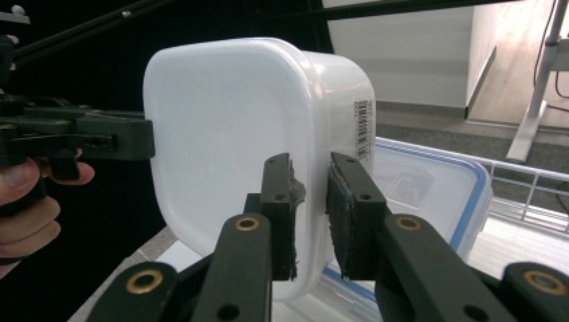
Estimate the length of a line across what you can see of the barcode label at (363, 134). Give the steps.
Real size ≈ 2.8 cm
Edge pixels: (363, 101), (363, 158)
Size in pixels = 158 − 101 = 57 px
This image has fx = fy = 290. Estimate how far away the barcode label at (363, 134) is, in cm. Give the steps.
Depth = focal length × real size / size in pixels = 290 × 2.8 / 57 = 14.2 cm
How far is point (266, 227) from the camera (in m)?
0.067
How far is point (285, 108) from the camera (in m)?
0.106
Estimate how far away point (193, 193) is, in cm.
18.7
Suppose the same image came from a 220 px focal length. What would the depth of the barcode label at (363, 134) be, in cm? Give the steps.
Depth = focal length × real size / size in pixels = 220 × 2.8 / 57 = 10.8 cm
